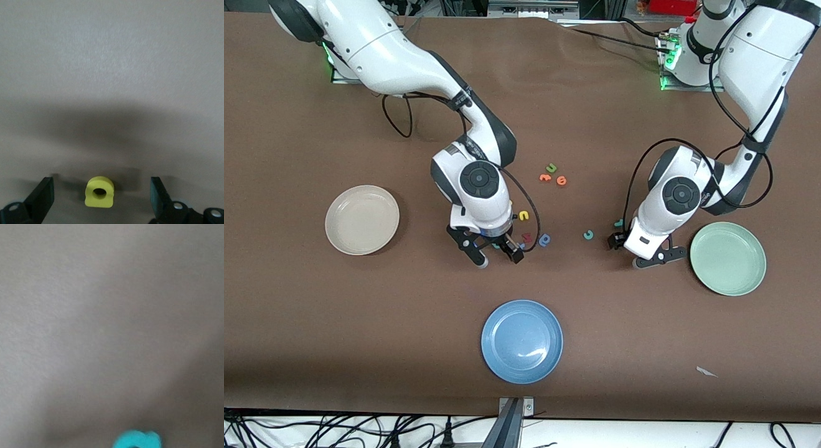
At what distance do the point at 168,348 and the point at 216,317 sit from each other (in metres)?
0.028

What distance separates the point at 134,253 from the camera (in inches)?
7.22

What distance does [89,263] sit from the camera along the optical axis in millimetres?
185

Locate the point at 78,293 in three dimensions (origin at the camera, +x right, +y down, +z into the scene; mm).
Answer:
(-17, -22, 187)

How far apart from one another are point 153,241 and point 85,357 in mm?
67

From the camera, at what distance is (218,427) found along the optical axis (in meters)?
0.186

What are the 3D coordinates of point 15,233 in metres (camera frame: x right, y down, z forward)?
(-0.049, -0.053, 0.187)

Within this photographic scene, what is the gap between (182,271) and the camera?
182 mm

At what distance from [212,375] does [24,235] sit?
11.9cm

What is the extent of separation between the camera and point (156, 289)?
184mm

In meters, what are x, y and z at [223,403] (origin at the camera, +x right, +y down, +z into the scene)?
(0.057, 0.034, 0.185)

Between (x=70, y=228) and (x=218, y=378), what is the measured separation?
10.6cm

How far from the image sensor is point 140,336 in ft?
0.610

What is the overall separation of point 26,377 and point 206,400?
95 mm

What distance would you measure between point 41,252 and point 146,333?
2.67 inches

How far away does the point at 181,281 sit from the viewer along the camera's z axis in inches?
7.18

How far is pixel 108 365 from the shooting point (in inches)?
7.40

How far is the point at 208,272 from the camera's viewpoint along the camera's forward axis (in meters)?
0.181
